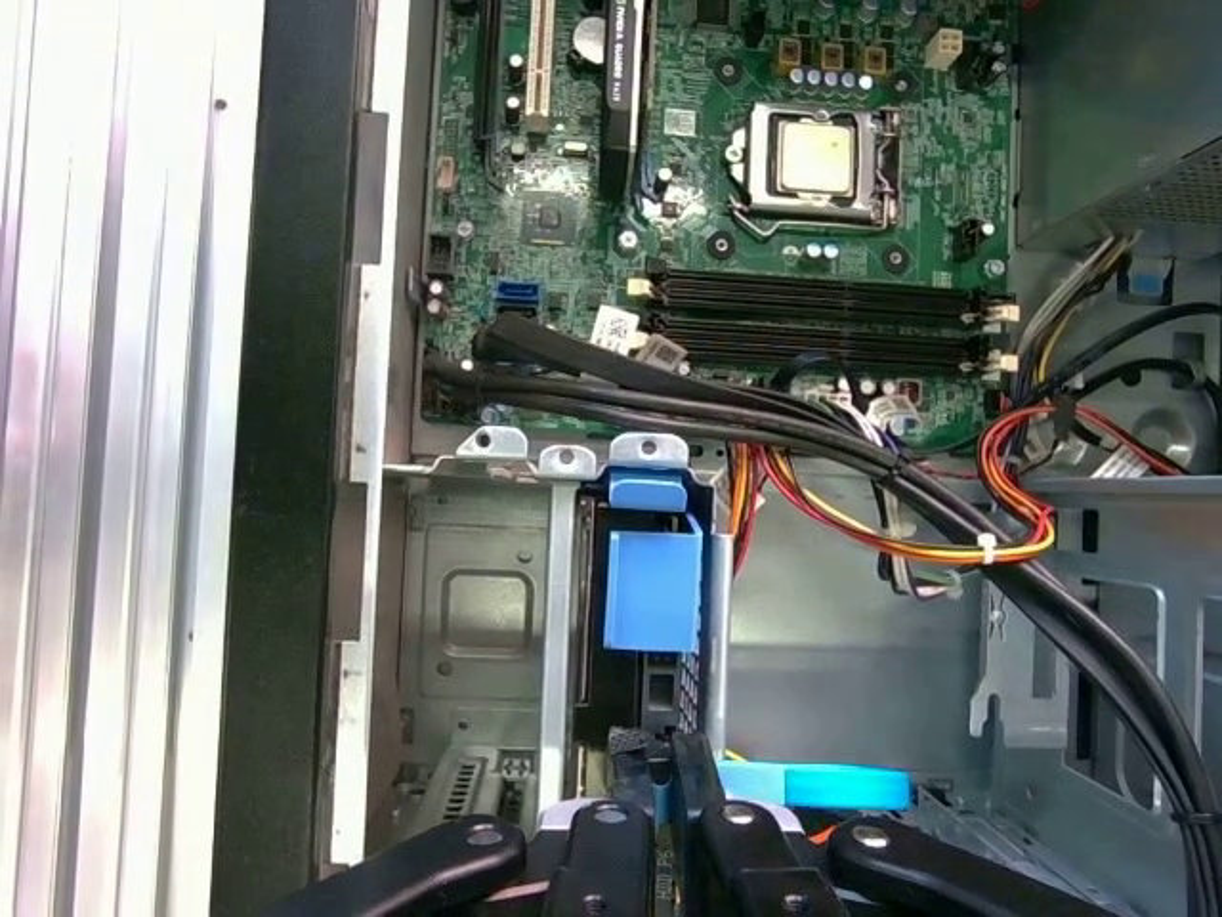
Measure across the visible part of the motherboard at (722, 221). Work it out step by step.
Actual size ~ 24.4 cm
Opposite edges: (431, 219), (1007, 223)
Apparent size = sqrt((1007 - 431)**2 + (223 - 219)**2) = 576 px
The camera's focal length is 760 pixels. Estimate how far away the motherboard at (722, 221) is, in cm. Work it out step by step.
Depth = focal length * actual size / apparent size = 760 * 24.4 / 576 = 32.2 cm
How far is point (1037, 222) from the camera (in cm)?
31.8
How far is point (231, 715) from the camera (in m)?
0.142
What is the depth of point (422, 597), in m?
0.313
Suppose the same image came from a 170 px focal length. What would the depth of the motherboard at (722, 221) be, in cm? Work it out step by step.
Depth = focal length * actual size / apparent size = 170 * 24.4 / 576 = 7.2 cm
